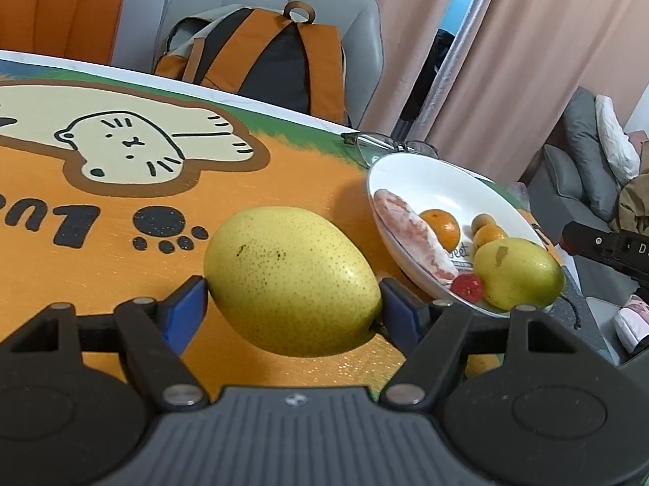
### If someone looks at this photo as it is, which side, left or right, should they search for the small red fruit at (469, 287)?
right

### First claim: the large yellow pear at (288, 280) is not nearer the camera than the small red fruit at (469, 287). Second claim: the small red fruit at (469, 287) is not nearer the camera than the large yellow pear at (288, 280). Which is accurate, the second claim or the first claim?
the second claim

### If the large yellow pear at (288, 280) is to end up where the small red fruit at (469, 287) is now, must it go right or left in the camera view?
right

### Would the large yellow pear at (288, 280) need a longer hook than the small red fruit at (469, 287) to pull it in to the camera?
no

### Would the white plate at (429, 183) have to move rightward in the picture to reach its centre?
no

